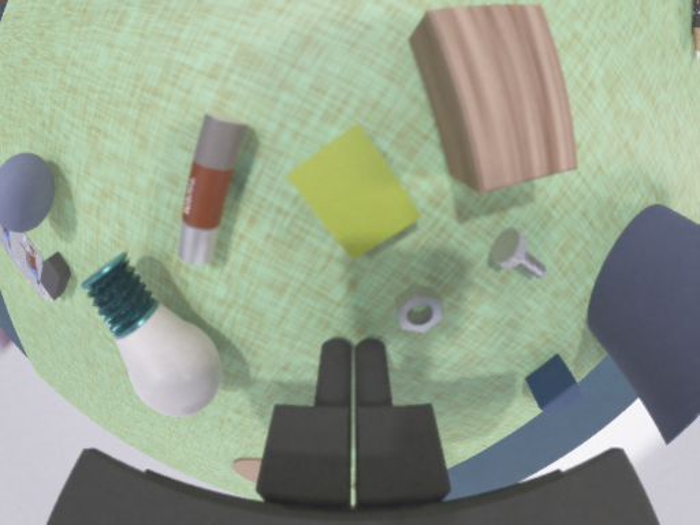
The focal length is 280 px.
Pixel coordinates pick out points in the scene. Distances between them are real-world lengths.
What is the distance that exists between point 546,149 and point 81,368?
1.128ft

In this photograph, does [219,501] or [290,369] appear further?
[290,369]

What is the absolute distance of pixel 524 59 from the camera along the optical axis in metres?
0.044

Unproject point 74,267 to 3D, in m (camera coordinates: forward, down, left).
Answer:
(0.107, 0.003, 0.162)

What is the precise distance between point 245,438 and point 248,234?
172 mm

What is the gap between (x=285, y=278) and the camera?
0.105 meters

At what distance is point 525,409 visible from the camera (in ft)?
0.505

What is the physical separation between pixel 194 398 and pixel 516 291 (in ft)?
0.461

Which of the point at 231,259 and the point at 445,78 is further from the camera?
the point at 231,259

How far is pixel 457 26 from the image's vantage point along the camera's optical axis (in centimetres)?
4.2

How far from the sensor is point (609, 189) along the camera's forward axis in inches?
3.18

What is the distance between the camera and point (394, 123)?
7.8 centimetres

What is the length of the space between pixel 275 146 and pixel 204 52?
44mm

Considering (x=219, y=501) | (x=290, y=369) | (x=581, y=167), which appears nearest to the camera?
(x=219, y=501)

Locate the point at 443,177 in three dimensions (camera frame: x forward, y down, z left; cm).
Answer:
(8.5, -2.8, -3.1)

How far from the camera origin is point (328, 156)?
0.071 m

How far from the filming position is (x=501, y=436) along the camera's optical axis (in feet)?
0.569
